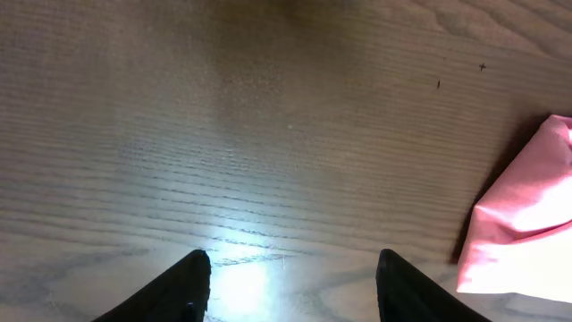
Taken left-right from the claw, the pink fabric at column 515, row 258 is located 19.1 cm to the right.
